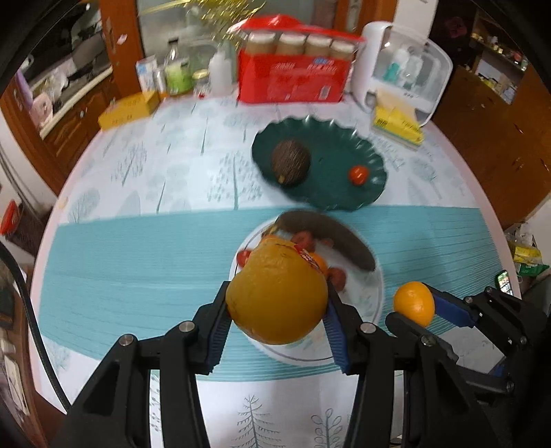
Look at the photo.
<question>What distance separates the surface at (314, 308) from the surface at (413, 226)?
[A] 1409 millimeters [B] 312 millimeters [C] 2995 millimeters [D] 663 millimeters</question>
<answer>B</answer>
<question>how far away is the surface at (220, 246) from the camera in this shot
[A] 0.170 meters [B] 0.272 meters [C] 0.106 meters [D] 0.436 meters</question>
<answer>B</answer>
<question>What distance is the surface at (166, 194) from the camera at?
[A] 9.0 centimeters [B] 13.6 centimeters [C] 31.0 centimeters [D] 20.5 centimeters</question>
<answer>C</answer>
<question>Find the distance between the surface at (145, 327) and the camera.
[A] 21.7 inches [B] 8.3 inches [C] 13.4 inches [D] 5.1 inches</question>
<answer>B</answer>
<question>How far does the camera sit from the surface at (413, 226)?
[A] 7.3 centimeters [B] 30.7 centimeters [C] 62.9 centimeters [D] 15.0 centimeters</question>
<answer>B</answer>
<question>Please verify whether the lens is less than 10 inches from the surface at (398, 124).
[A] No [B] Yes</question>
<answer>A</answer>
